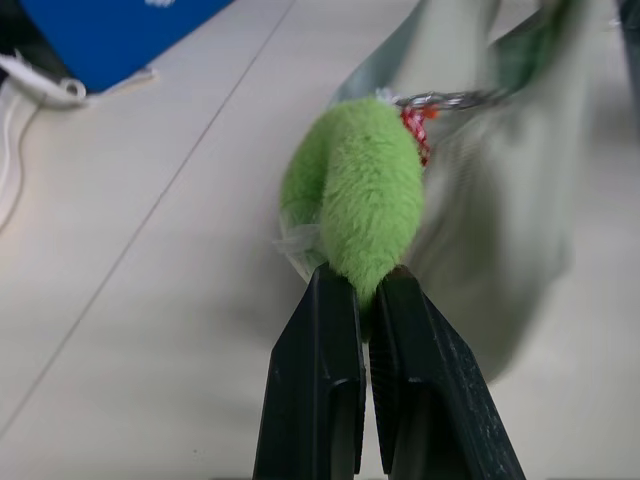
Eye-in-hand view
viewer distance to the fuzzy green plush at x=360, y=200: 77mm
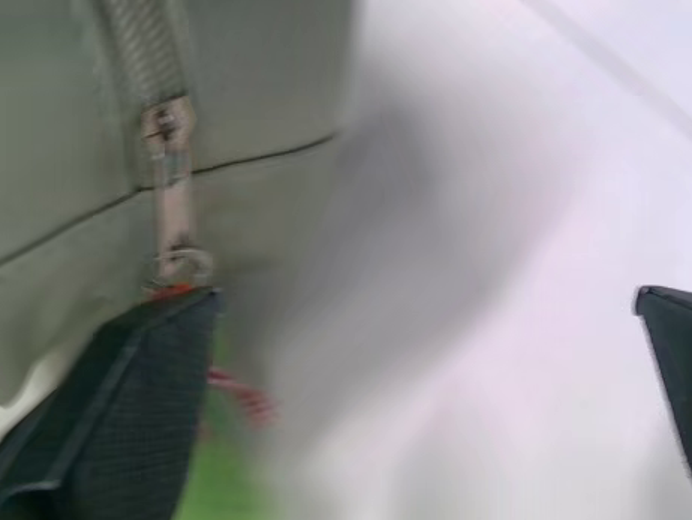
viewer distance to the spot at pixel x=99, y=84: 95mm
